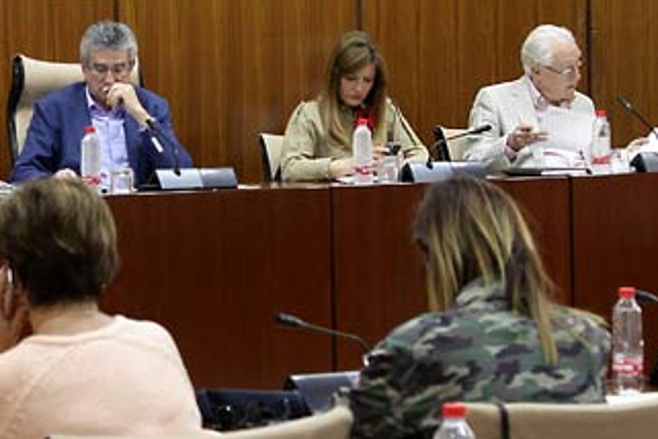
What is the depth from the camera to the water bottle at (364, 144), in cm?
679.3
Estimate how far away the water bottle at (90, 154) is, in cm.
661.3
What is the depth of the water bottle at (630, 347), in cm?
525.8
